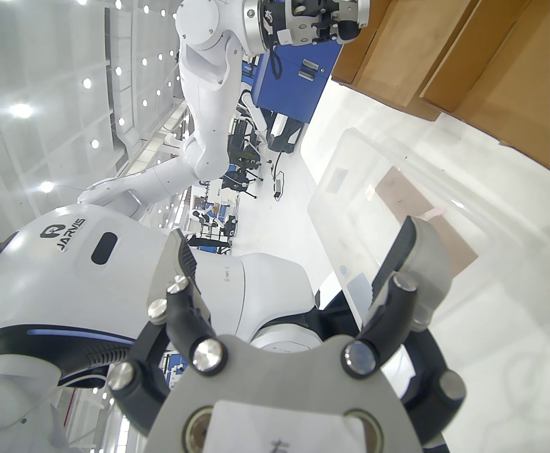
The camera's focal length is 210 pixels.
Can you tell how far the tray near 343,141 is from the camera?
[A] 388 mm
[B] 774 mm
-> [A] 388 mm
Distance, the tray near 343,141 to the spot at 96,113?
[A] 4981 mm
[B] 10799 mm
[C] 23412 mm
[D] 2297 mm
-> [A] 4981 mm
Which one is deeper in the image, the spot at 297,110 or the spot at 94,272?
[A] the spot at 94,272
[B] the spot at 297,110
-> [B] the spot at 297,110
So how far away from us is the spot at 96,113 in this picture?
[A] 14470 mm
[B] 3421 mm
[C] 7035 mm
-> [B] 3421 mm
